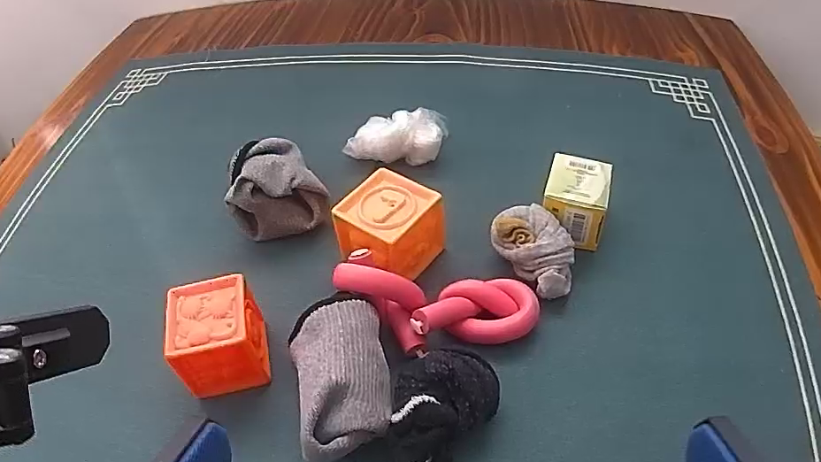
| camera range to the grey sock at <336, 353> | 28 cm |
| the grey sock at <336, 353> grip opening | 5 cm |
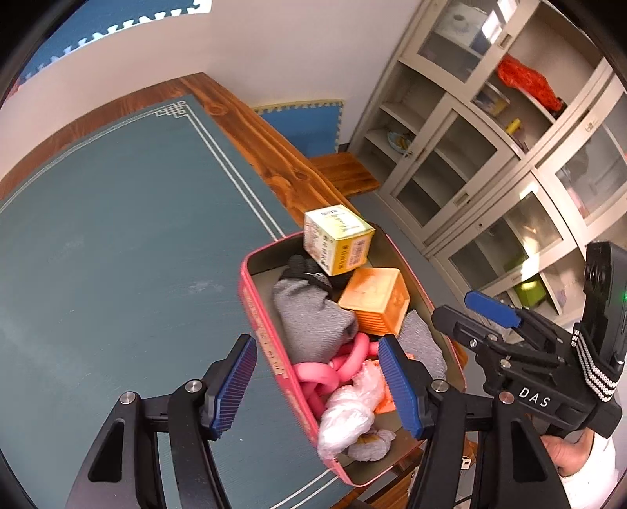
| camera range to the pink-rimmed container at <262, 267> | 25 cm |
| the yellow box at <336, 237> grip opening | 7 cm |
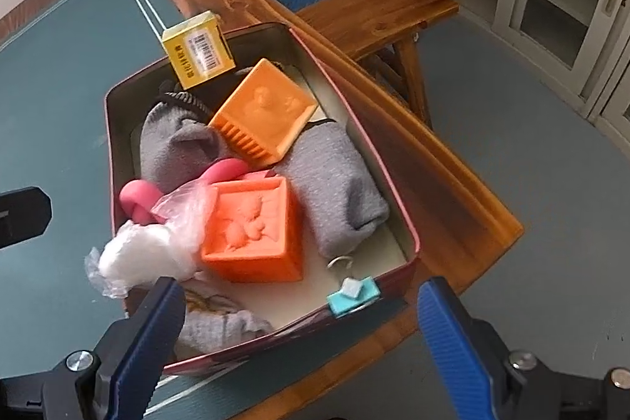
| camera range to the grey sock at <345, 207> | 21 cm |
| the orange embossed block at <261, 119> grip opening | 5 cm |
